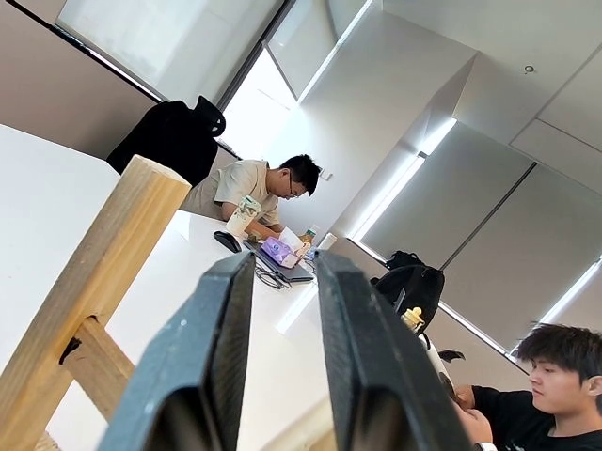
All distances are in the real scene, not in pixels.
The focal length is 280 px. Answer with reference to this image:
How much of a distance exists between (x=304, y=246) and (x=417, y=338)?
103.4 cm

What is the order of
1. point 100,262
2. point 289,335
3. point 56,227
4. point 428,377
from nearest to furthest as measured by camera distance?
point 428,377, point 100,262, point 56,227, point 289,335

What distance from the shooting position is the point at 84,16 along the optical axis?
1236 mm

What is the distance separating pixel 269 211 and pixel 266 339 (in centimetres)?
104.7

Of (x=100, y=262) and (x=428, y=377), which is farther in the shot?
(x=100, y=262)

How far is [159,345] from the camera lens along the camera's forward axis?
6.1 cm

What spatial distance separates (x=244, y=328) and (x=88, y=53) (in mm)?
1700

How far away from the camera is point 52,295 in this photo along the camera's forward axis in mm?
144

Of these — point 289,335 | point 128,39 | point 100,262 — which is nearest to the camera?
point 100,262

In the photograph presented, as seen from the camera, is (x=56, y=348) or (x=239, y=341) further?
(x=56, y=348)

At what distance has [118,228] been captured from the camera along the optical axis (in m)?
0.144

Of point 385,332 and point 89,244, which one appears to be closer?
point 385,332

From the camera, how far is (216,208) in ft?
4.117

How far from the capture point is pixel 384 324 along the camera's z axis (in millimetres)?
64

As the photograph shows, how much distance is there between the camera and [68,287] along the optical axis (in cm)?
14.4

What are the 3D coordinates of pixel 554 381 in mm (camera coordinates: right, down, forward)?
(698, 375, 754)

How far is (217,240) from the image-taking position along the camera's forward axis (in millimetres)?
899

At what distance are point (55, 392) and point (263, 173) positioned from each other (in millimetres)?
1259

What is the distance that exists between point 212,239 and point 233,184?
1.383ft

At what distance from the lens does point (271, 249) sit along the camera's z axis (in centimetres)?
106.6

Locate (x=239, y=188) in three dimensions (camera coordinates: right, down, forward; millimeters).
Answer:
(-232, -229, 1226)

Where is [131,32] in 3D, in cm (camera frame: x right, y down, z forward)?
(-80.4, -104.1, 141.3)

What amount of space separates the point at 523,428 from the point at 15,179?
1.383 m
